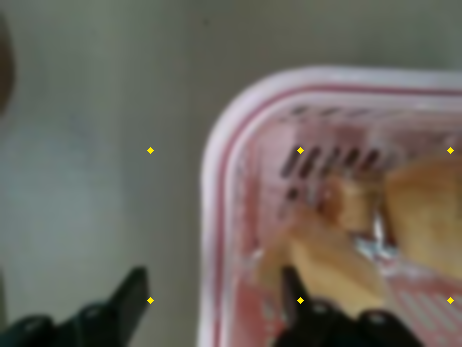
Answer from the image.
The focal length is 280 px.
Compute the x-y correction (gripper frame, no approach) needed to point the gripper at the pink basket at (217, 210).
That's 0.3 centimetres to the right and 4.3 centimetres up.
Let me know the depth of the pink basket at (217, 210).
Close to 12.0 centimetres.
